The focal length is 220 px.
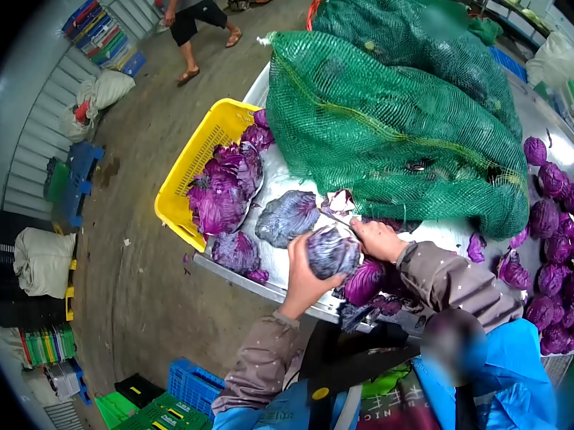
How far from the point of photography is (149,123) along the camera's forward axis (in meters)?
1.702

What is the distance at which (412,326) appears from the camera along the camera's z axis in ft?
1.321

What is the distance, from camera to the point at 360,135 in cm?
36.6

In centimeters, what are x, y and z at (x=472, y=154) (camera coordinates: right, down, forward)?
(40.6, -13.8, 34.3)

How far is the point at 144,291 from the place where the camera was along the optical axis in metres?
1.407

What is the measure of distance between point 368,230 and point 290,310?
205 millimetres

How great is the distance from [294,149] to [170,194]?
0.726 metres

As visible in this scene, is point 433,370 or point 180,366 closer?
point 433,370

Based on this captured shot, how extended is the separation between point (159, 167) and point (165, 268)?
81.8 cm

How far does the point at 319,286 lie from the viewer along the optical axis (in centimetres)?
34.8

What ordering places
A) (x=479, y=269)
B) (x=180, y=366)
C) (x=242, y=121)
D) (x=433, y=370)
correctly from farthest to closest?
(x=180, y=366)
(x=242, y=121)
(x=479, y=269)
(x=433, y=370)

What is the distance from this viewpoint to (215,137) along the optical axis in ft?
3.173

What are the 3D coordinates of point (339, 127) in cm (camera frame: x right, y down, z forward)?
(9.2, -15.8, 36.4)

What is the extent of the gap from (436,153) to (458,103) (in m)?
0.137

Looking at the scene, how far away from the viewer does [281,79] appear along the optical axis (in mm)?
317

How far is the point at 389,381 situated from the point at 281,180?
45.5 cm

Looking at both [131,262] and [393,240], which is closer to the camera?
[393,240]

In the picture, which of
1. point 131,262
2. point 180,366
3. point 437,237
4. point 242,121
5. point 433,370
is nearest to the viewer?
point 433,370

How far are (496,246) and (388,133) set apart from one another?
0.445 metres

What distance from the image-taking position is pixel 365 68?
0.266 metres

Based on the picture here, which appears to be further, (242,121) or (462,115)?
(242,121)

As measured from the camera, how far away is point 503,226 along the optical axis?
300 millimetres

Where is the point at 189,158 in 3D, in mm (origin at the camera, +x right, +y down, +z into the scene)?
(-437, -253, 888)
